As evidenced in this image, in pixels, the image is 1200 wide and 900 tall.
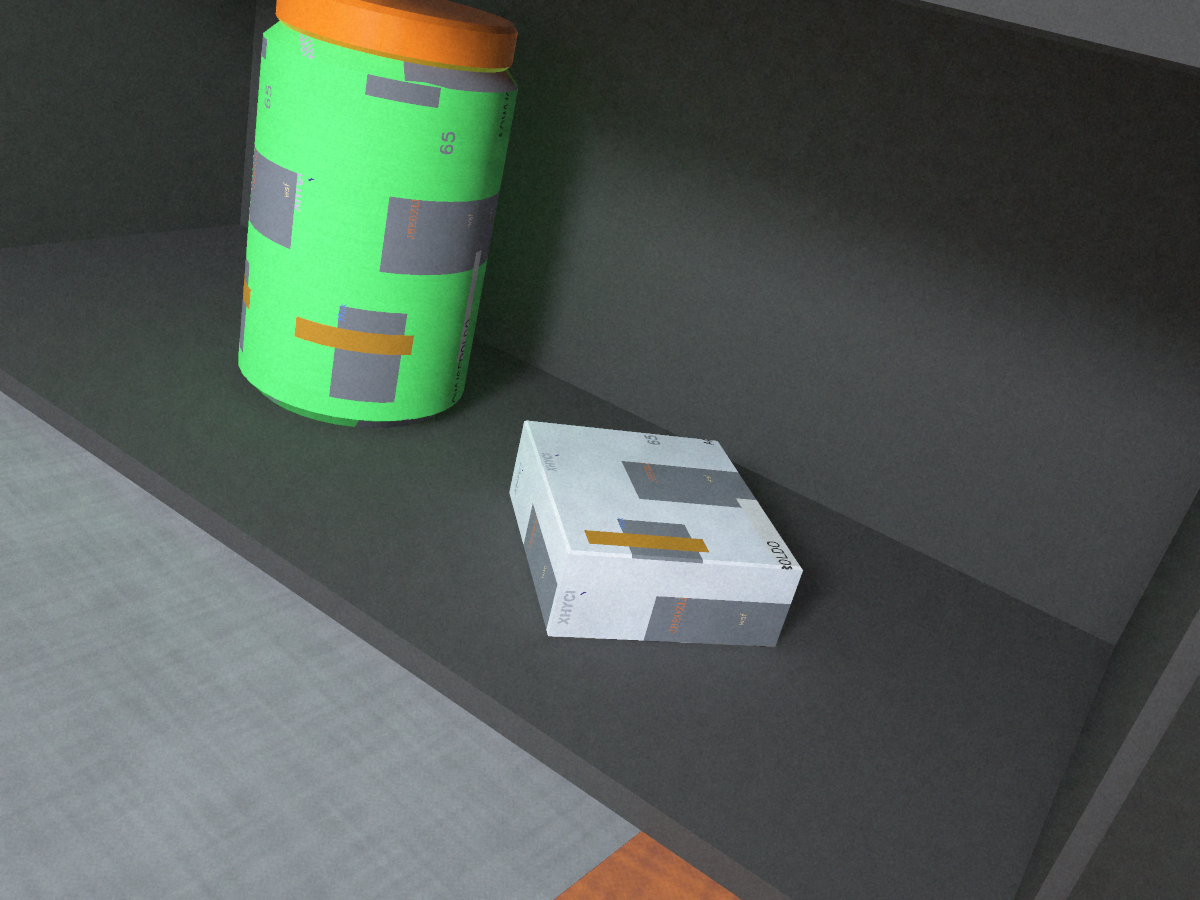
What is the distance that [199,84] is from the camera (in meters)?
0.513

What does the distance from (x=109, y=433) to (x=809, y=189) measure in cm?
25.9

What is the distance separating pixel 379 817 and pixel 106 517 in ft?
0.468

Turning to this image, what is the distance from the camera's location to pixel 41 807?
223mm

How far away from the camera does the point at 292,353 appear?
0.372m

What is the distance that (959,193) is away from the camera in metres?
0.359

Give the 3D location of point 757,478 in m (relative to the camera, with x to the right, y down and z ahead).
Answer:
(0.064, 0.012, 0.427)

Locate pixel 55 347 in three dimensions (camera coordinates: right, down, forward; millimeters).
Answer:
(-204, -38, 393)

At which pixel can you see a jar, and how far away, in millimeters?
(373,204), 346 millimeters

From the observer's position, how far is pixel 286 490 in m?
0.340

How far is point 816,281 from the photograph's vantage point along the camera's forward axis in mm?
396

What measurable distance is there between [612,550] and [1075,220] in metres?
0.189

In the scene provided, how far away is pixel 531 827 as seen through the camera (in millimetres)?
248

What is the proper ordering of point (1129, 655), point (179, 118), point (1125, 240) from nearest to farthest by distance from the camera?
point (1129, 655)
point (1125, 240)
point (179, 118)

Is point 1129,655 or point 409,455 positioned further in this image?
point 409,455

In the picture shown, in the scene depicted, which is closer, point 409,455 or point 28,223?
point 409,455

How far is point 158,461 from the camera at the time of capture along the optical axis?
1.110ft

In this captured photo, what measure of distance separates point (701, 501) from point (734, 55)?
175mm
